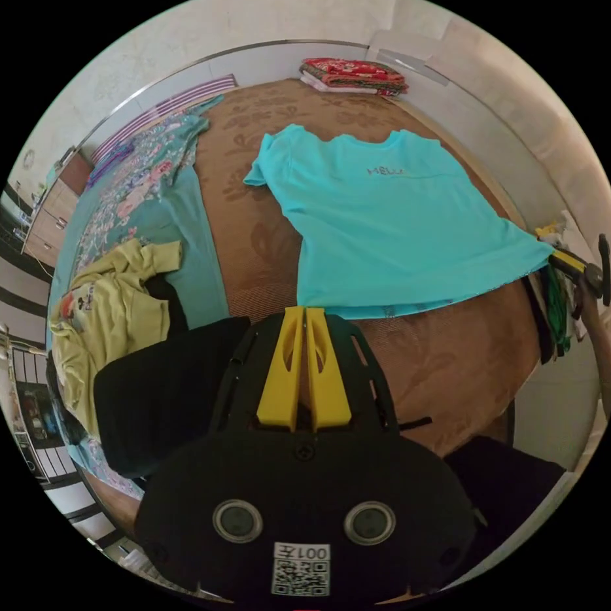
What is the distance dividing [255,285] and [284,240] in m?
0.095

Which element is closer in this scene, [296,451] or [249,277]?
[296,451]

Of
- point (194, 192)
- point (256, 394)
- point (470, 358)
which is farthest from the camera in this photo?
point (194, 192)

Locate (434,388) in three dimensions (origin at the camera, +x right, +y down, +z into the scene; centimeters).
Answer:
(21.1, 13.6, 23.8)

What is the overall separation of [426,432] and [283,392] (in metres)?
0.304

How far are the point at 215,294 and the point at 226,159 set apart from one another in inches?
15.17

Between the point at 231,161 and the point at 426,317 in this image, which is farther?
the point at 231,161

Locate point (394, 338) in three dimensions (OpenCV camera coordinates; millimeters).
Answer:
(138, 51, 265)

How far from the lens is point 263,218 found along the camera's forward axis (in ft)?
1.067

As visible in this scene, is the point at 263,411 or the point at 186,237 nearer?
the point at 263,411

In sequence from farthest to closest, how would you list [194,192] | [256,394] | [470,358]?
[194,192] > [470,358] > [256,394]

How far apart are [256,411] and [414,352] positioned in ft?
0.906

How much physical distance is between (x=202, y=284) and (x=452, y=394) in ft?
1.557

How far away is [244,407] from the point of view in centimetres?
6.3

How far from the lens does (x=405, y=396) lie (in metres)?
0.240

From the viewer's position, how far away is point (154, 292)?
27.5 cm

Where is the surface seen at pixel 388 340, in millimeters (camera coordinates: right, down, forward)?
(129, 54, 264)

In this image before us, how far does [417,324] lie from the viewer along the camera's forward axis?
0.879ft

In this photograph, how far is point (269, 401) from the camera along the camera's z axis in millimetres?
66

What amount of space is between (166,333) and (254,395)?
0.283 metres

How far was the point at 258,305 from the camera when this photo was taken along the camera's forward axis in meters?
0.280

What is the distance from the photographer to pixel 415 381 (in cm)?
24.5

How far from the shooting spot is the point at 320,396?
0.068 meters
